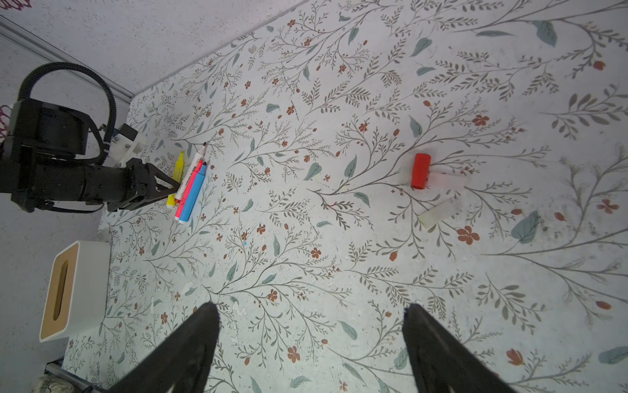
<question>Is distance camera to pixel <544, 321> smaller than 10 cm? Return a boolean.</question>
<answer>False</answer>
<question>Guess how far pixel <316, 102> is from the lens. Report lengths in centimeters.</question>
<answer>About 37.0 cm.</answer>
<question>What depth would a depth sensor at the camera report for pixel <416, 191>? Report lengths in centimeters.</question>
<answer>About 26.8 cm.</answer>
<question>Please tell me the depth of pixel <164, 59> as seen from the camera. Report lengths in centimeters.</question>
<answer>About 62.6 cm.</answer>
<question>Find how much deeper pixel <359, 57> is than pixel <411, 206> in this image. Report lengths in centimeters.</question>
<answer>About 8.7 cm.</answer>
